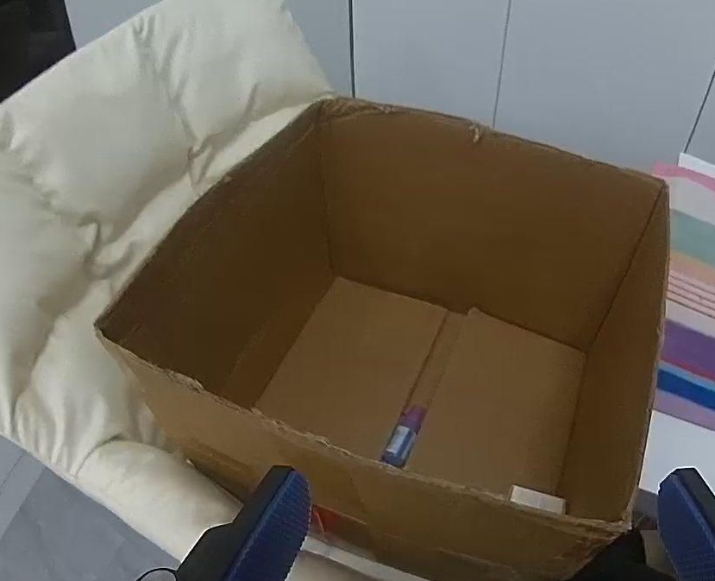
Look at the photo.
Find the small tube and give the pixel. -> <404, 434>
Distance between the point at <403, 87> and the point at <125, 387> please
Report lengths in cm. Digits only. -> 114.8
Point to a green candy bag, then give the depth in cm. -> not visible
